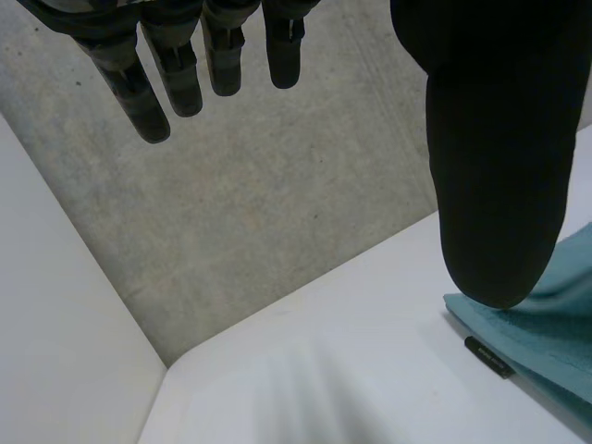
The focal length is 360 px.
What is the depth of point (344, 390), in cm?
35.2
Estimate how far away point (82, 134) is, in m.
0.576
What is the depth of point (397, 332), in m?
0.397
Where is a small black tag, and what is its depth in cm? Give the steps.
Position in the image: (487, 357)
Endpoints: (465, 338), (509, 376)
Size in pixels = sqrt((509 - 465)**2 + (376 - 338)**2) = 58 px
Actual size ~ 4.8 cm
Distance = focal length * actual size / size in pixels = 360 * 4.8 / 58 = 29.8 cm
